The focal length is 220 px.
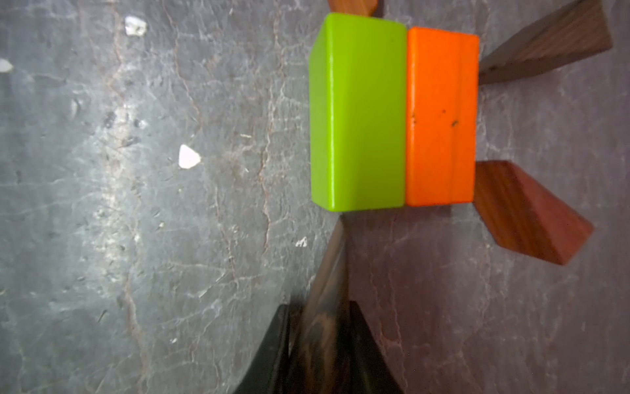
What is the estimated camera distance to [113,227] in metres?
0.087

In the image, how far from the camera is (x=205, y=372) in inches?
3.89

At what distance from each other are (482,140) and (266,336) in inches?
5.56

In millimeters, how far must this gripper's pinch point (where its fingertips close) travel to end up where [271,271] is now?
26

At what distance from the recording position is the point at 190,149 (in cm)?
9.1

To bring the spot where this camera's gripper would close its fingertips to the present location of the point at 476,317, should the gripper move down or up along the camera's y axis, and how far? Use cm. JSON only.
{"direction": "down", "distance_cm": 1.9}

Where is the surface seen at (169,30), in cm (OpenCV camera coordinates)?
(-5.5, -5.9, 8.6)

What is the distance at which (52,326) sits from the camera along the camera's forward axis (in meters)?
0.085

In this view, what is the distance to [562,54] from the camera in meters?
0.094

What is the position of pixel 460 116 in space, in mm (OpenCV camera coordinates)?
(57, -27, 83)

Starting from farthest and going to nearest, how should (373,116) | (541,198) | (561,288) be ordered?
(561,288) > (541,198) > (373,116)

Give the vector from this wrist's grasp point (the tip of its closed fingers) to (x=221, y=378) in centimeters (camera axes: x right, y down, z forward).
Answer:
(-4.2, 2.8, 0.5)

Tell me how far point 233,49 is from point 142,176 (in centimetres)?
6.0

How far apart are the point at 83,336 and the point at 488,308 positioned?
0.203 meters

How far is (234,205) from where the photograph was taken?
0.315ft

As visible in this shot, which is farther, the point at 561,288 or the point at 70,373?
the point at 561,288

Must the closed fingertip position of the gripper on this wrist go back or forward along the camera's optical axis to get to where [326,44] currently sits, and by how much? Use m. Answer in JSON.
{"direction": "back", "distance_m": 0.024}

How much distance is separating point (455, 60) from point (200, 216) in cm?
11.5

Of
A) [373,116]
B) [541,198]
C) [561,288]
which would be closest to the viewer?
[373,116]

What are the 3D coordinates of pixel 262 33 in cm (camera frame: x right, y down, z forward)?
(-2.1, -6.3, 9.3)

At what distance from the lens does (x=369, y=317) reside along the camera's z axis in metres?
0.115

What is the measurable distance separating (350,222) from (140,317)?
9.8 centimetres

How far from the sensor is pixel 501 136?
4.96 inches

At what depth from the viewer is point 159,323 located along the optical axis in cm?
9.3

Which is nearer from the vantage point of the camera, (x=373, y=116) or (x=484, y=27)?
(x=373, y=116)

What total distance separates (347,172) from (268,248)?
51 millimetres
